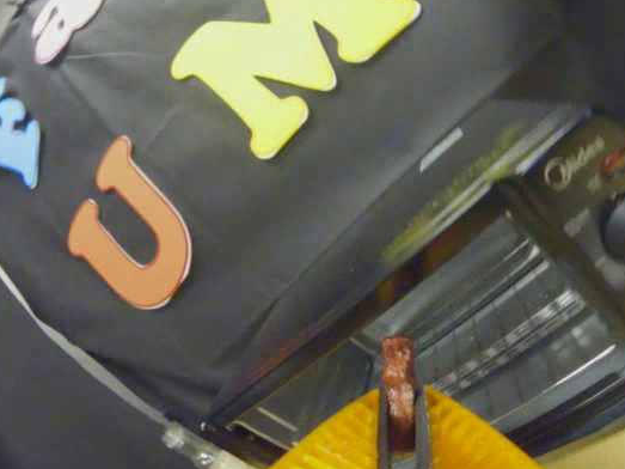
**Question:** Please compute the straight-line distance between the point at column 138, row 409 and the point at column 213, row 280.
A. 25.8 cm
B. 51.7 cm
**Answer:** B. 51.7 cm

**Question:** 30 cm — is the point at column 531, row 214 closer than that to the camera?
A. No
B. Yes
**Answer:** B. Yes

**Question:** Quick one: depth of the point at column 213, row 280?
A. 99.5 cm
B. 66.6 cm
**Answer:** B. 66.6 cm

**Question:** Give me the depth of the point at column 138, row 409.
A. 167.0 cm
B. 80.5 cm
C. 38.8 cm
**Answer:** B. 80.5 cm

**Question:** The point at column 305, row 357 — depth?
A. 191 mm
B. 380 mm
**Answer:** A. 191 mm

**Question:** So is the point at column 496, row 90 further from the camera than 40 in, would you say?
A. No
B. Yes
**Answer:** A. No

